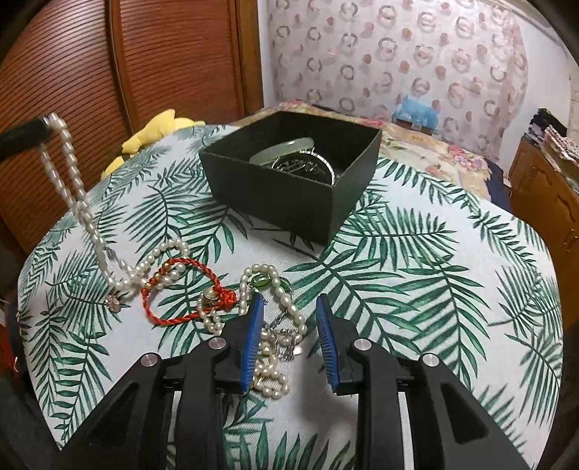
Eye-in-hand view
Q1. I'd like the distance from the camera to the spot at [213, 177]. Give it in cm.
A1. about 19.4 cm

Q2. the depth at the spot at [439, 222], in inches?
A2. about 7.4 in

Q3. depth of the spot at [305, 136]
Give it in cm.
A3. about 24.8 cm

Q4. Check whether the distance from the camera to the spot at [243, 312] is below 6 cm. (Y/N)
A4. N

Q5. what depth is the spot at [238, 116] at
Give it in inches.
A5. about 49.3 in

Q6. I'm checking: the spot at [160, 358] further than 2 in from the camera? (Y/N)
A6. Y

